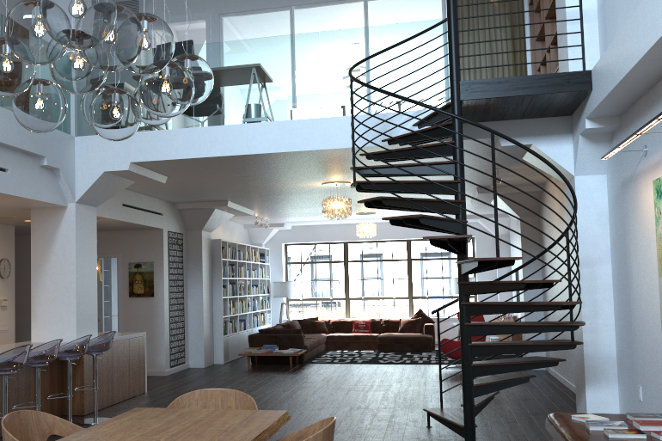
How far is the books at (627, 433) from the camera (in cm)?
501.4
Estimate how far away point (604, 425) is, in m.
5.264
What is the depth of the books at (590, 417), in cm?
560.5
